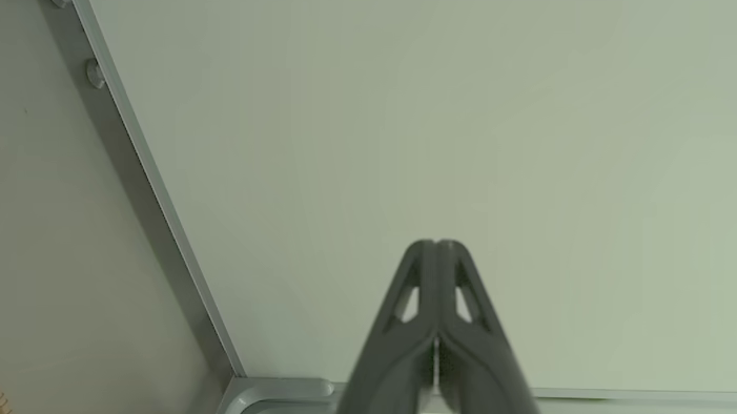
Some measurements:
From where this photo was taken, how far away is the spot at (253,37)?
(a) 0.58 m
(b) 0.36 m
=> (a)
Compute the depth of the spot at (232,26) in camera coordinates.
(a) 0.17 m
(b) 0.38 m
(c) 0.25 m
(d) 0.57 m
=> (d)
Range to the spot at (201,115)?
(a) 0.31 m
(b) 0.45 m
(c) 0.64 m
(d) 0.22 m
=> (c)
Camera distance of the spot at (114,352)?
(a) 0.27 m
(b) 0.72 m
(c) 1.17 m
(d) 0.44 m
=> (b)
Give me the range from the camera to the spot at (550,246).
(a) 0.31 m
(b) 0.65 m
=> (b)
